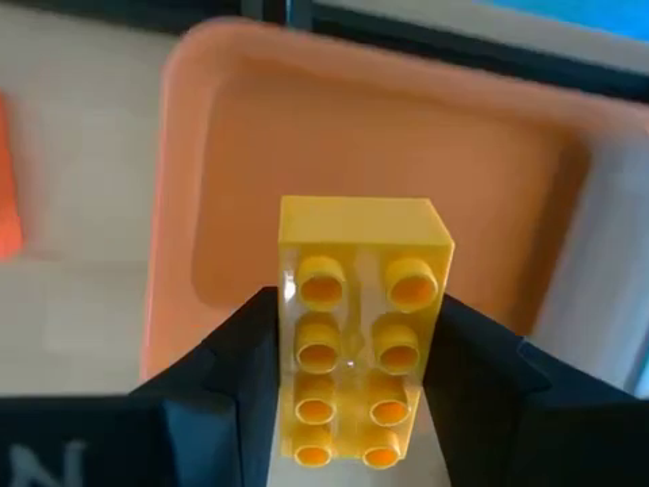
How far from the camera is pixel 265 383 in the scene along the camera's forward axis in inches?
3.28

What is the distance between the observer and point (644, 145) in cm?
20.3

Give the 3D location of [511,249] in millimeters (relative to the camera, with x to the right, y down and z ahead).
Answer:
(99, 3, 240)

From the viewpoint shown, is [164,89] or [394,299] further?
[164,89]

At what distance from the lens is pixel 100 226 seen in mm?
192

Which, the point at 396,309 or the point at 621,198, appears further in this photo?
the point at 621,198

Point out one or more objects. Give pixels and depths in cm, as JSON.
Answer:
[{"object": "yellow brick", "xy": [360, 325], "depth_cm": 8.8}]

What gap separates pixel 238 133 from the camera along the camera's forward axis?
0.19 metres

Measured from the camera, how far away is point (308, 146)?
7.97 inches

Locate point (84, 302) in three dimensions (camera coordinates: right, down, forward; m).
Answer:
(-0.112, 0.028, 0.200)

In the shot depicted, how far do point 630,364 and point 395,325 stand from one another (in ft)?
0.72

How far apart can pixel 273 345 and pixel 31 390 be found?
0.18 m

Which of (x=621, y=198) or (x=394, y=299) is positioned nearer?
(x=394, y=299)

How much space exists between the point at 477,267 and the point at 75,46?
215 millimetres

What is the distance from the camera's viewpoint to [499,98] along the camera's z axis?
20.6cm

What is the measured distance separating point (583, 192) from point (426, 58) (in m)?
0.10

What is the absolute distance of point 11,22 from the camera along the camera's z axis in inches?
6.45

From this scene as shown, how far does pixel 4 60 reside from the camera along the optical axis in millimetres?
167
